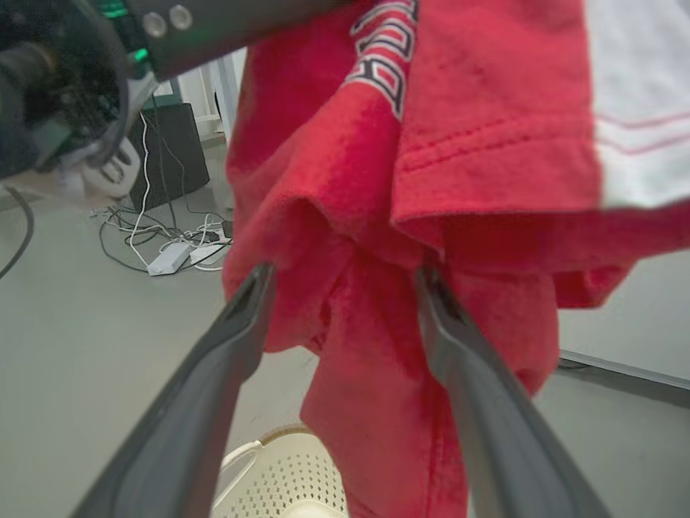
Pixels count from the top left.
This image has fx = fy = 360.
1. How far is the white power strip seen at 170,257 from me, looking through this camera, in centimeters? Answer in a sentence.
The z-distance from the camera to the white power strip seen at 170,257 is 120 cm.
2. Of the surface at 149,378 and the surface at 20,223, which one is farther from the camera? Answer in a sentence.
Given the surface at 20,223 and the surface at 149,378, the farther one from the lens is the surface at 20,223.
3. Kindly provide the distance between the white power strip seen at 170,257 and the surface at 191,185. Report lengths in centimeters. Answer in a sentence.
As the crow flies, the white power strip seen at 170,257 to the surface at 191,185 is 86 cm.
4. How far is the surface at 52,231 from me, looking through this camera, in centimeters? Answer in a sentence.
The camera is separated from the surface at 52,231 by 160 cm.
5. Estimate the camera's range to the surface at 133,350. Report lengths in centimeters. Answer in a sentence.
The distance from the camera to the surface at 133,350 is 84 cm.
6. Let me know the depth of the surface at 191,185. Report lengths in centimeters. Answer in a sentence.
The distance between the camera and the surface at 191,185 comes out to 192 cm.
